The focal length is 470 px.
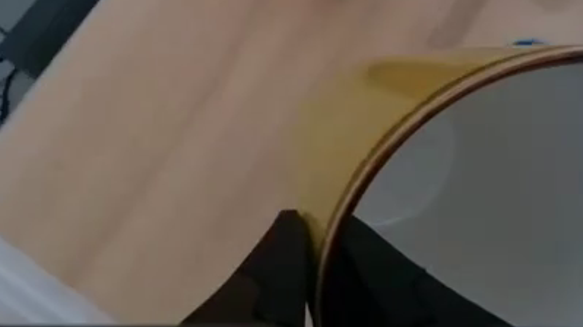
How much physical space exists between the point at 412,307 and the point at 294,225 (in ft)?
0.12

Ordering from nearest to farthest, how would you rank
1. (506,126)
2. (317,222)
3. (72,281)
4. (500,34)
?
(317,222), (506,126), (72,281), (500,34)

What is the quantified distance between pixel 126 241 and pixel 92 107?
0.295 feet

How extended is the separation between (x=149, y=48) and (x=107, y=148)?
0.233 ft

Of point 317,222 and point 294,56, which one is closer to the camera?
point 317,222

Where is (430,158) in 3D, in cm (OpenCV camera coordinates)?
(4.5, -0.2, 15.4)

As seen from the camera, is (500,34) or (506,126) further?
(500,34)

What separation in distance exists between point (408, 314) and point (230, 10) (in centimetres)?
28.6

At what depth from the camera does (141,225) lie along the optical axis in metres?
0.30

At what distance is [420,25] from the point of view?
0.32 m

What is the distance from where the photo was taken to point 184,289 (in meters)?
0.29

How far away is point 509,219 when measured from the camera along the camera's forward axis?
0.487 ft

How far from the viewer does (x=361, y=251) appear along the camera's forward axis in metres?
0.08

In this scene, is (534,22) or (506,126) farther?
(534,22)

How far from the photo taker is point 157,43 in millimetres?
310

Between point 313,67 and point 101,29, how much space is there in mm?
143

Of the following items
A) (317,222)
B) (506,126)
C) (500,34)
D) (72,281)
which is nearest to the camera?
(317,222)

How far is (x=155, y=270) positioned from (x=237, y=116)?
110 millimetres

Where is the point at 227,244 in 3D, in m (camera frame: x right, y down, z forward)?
(-0.040, 0.051, 0.296)

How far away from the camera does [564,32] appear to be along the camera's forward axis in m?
0.48

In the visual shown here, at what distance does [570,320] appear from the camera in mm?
137

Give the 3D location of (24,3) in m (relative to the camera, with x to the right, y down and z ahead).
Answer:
(-0.804, -0.481, 1.381)

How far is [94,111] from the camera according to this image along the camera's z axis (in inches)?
11.93
